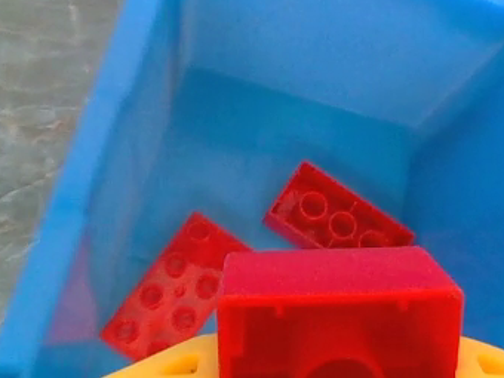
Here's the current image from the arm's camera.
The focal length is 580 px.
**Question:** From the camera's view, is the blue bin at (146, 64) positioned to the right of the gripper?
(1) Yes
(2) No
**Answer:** (2)

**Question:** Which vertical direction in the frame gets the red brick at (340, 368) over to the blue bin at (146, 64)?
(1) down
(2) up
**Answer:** (2)

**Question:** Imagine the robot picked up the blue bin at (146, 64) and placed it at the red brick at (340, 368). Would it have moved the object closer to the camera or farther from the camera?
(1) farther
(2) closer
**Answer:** (2)

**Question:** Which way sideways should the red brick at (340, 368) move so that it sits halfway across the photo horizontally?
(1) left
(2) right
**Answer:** (1)

